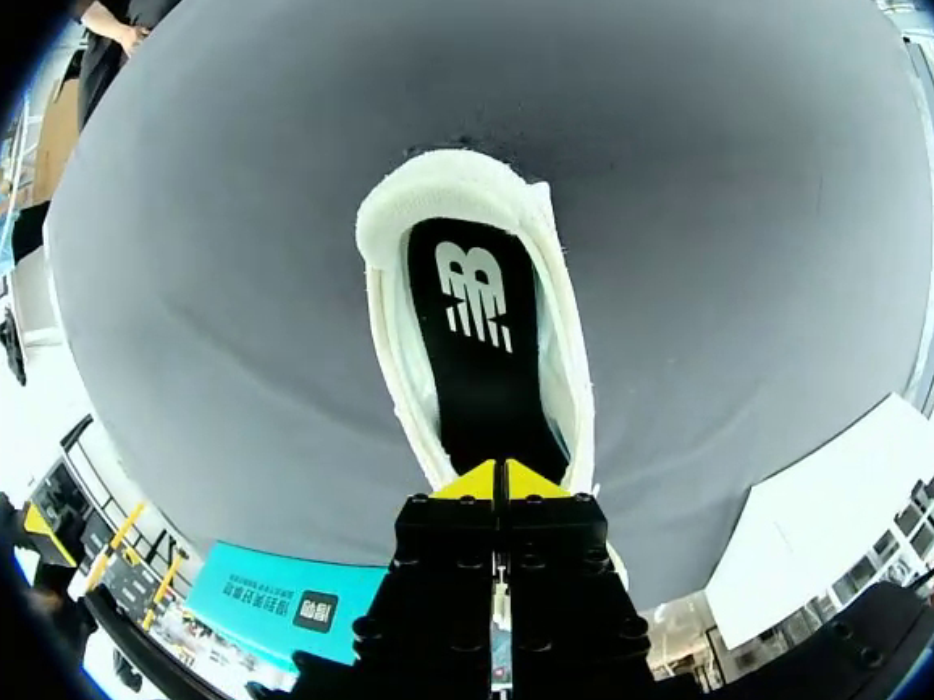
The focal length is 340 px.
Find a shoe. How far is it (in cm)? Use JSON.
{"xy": [479, 340], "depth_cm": 17.0}
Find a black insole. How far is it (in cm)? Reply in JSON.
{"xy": [471, 274], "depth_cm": 15.7}
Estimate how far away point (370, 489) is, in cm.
26.2
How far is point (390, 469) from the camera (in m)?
0.25
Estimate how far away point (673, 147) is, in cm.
17.0
